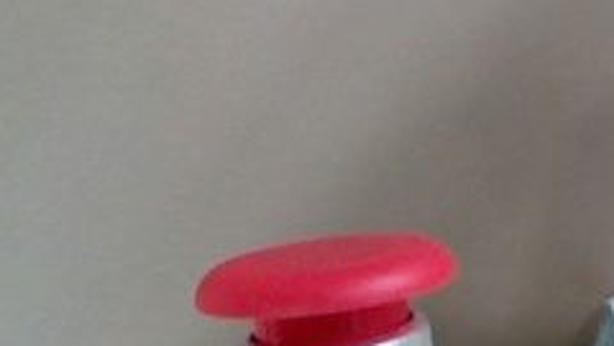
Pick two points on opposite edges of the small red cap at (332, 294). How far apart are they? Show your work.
Actual size ≈ 3.7 cm
Opposite edges: (207, 313), (450, 278)
Apparent size = √((450 - 207)² + (313 - 278)²) = 246 px
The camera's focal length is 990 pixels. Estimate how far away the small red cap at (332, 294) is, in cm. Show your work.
Depth = focal length · actual size / apparent size = 990 · 3.7 / 246 = 14.9 cm
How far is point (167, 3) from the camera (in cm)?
45.7
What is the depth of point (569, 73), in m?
0.47
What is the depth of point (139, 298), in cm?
50.6
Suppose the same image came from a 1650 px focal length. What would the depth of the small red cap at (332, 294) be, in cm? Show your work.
Depth = focal length · actual size / apparent size = 1650 · 3.7 / 246 = 24.8 cm
